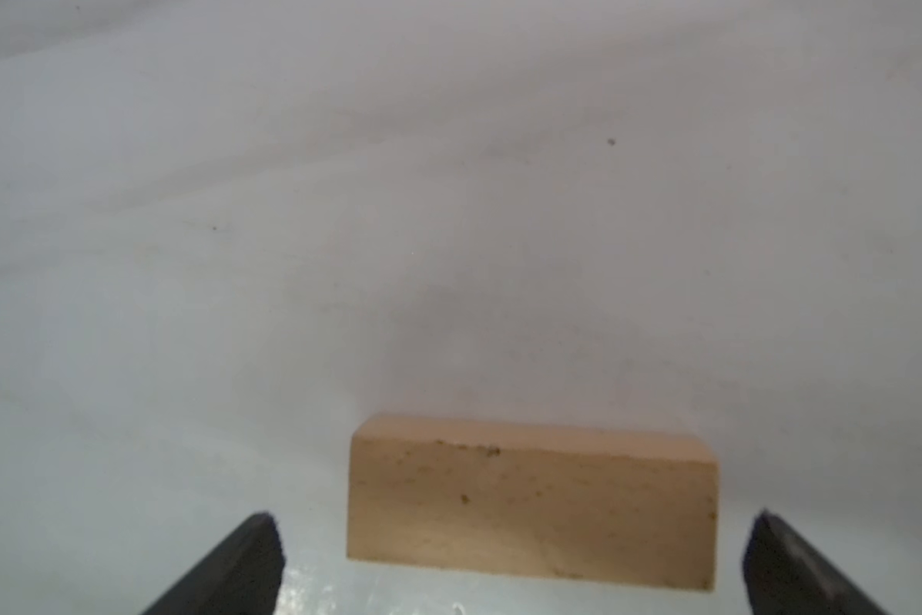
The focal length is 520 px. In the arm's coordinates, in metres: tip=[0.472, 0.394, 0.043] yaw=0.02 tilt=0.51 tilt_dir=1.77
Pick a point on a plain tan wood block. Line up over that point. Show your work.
Plain tan wood block: pixel (533, 502)
Spot straight below the gripper: (507, 529)
Gap right in the picture ≈ 0.005 m
Gap up in the picture ≈ 0.005 m
Picture right, in the arm's axes = (cos(yaw), sin(yaw)) = (cos(0.02), sin(0.02)) = (1.000, 0.020)
Picture up, in the arm's axes = (-sin(yaw), cos(yaw)) = (-0.020, 1.000)
Move = gap right × picture right + gap up × picture up = 0.005 × (1.000, 0.020) + 0.005 × (-0.020, 1.000) = (0.005, 0.005) m
New position = tip + move = (0.472, 0.394) + (0.005, 0.005) = (0.477, 0.399) m
Distance to move = √(0.005² + 0.005²) = 0.007 m
Already lined up (within 0.02 m)? 0.007 < 0.02, so yes
